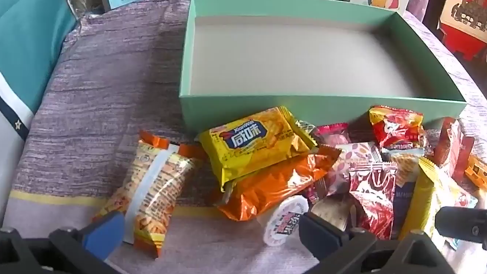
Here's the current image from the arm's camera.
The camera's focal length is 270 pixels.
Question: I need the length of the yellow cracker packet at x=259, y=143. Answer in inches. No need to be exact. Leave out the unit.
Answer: 3

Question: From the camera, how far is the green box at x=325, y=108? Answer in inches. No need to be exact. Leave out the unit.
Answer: 10

